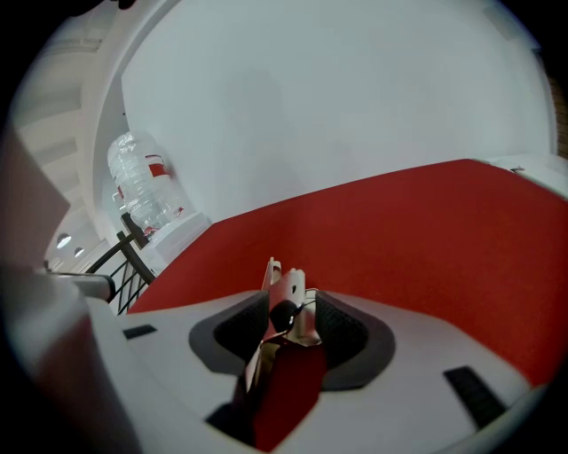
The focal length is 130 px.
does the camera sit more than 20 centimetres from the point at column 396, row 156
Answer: yes
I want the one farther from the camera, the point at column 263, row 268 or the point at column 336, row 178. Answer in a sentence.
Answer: Comparing the point at column 263, row 268 with the point at column 336, row 178, the object at greater depth is the point at column 336, row 178.
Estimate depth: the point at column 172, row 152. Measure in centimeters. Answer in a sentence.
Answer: The camera sees the point at column 172, row 152 at a depth of 48.4 centimetres.
